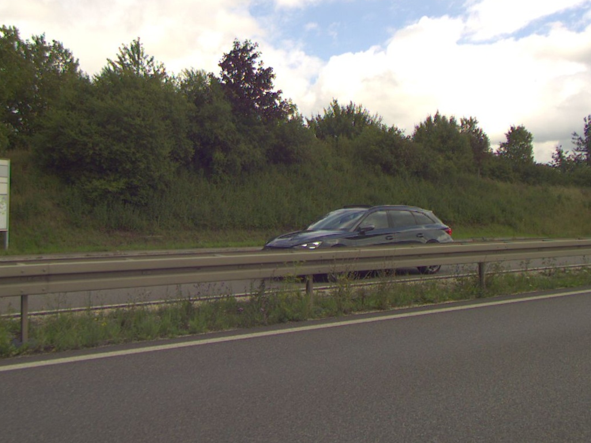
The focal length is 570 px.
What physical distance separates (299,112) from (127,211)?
24.1 metres

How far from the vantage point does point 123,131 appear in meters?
25.2

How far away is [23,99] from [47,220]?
1297 centimetres

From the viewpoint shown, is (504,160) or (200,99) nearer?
(200,99)

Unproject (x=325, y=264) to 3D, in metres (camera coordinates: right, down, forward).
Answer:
(0.39, 0.58, 8.12)

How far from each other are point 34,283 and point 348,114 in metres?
47.1

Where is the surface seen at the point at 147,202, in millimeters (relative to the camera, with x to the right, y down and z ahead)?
(-7086, -838, 26350)

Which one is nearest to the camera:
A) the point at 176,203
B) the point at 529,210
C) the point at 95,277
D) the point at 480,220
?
the point at 95,277

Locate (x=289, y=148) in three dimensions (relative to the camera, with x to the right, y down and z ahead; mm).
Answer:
(-467, -4480, 36096)

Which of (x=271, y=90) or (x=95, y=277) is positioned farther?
(x=271, y=90)

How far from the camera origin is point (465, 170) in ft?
155

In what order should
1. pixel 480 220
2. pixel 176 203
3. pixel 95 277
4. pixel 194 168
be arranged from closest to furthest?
pixel 95 277 < pixel 176 203 < pixel 194 168 < pixel 480 220

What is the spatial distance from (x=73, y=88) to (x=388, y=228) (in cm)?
2020

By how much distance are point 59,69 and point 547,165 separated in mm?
46765

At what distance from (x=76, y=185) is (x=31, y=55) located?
35.7 ft

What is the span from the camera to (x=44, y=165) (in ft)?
85.5

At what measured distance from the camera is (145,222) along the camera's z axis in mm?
25647

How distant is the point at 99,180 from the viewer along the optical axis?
25.0m

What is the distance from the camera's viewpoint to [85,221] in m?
23.8

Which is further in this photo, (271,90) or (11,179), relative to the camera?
(271,90)

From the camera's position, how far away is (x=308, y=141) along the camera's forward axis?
37893 millimetres

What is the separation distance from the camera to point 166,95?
27802mm

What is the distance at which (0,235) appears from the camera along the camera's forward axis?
2003cm
